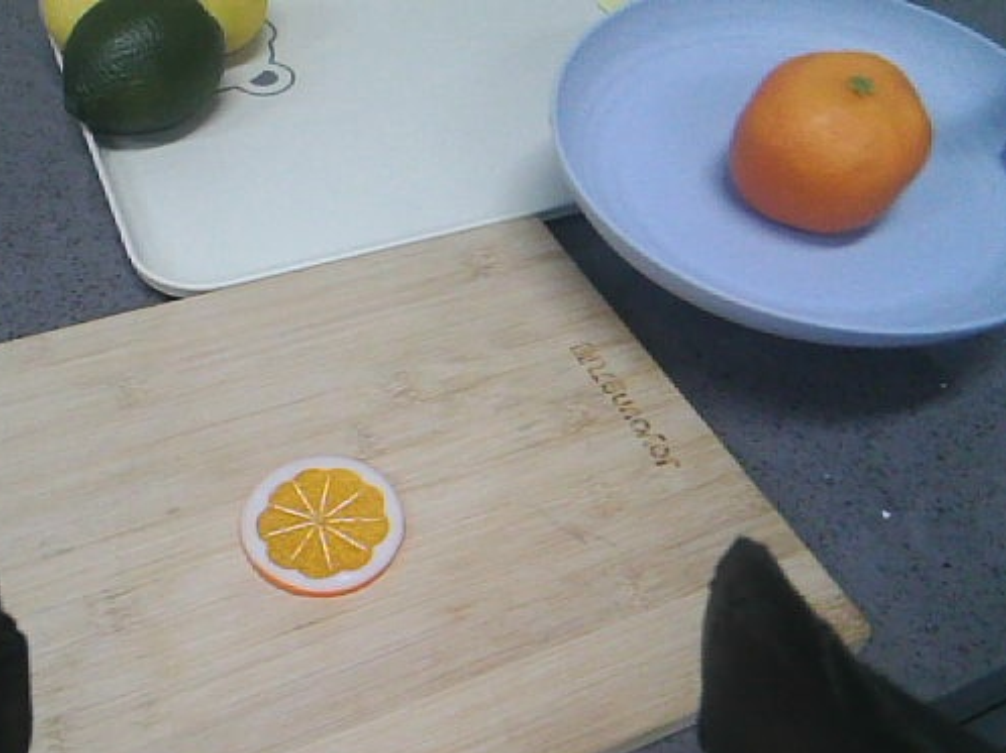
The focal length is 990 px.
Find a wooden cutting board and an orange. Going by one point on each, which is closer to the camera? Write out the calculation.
Wooden cutting board: pixel (243, 737), depth: about 30.2 cm
Orange: pixel (831, 140), depth: about 38.9 cm
Comparison: 30.2 < 38.9
Answer: wooden cutting board
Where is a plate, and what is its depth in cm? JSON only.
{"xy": [657, 85], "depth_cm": 45.7}
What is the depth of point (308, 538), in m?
0.344
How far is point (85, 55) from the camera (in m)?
0.479
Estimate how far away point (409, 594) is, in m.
0.336
